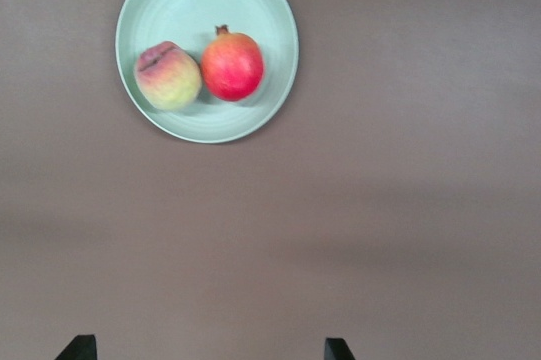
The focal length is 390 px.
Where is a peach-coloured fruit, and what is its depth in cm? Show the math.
Location: (167, 73)
Edge pixels: (147, 50), (189, 103)
Span in the image = sqrt((189 - 147)**2 + (103 - 50)**2) = 68 px
Physical span ~ 7.6 cm
Distance = focal length * physical span / span in the image = 390 * 7.6 / 68 = 43.6 cm
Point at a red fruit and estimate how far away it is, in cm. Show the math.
Location: (231, 59)
Edge pixels: (217, 96), (247, 36)
Span in the image = sqrt((247 - 217)**2 + (96 - 36)**2) = 67 px
Physical span ~ 7.7 cm
Distance = focal length * physical span / span in the image = 390 * 7.7 / 67 = 44.8 cm
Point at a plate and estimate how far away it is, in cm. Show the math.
Location: (178, 3)
Edge pixels: (116, 53), (298, 53)
Span in the image = 298 - 116 = 182 px
Physical span ~ 22.8 cm
Distance = focal length * physical span / span in the image = 390 * 22.8 / 182 = 48.9 cm
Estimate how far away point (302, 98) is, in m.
0.50
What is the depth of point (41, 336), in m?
0.60
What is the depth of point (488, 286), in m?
0.56
